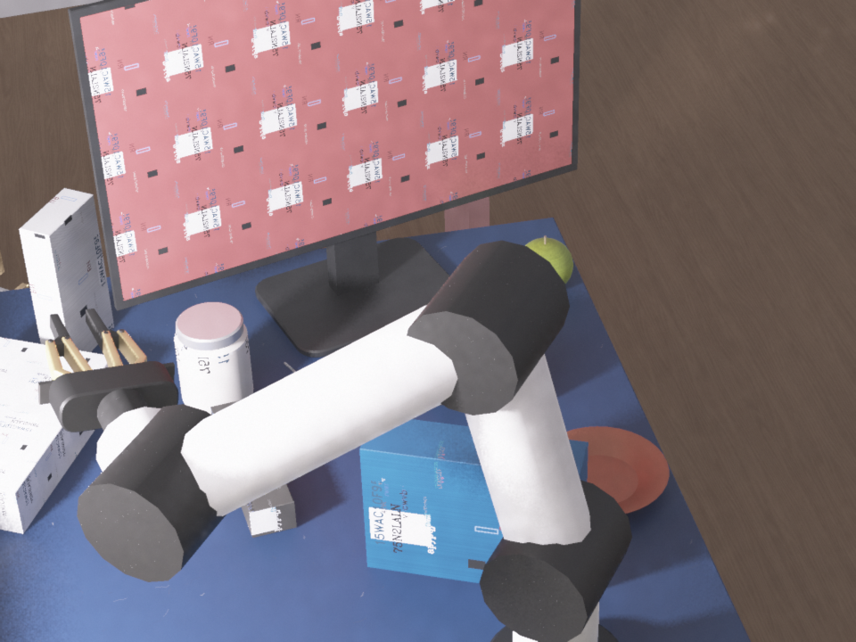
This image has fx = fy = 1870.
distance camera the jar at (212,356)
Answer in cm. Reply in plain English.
Around 202 cm.
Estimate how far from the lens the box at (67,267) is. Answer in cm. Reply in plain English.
Around 209 cm.
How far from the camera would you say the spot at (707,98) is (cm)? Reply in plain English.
It's 409 cm away.
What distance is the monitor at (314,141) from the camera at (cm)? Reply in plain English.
Somewhere near 209 cm.
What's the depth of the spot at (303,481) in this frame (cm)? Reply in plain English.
Roughly 199 cm from the viewpoint.
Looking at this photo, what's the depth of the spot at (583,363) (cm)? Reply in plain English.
It's about 214 cm away.
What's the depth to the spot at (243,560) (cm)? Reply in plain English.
Around 189 cm.
